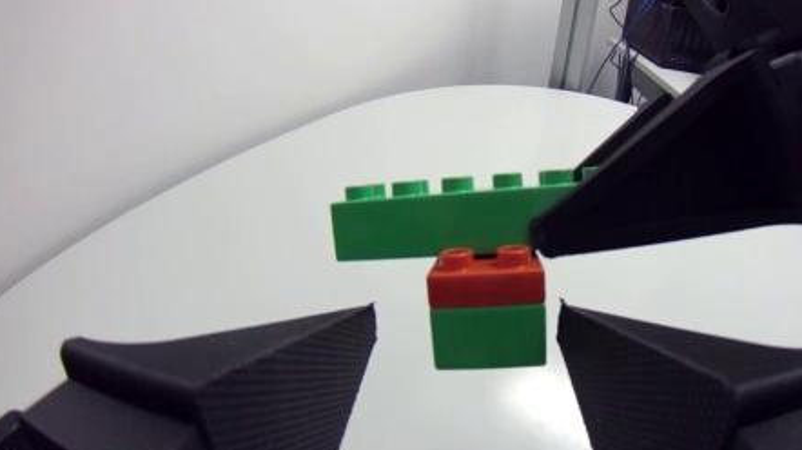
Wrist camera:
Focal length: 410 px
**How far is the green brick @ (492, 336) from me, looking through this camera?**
10.6 centimetres

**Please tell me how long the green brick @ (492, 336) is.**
3.0 centimetres

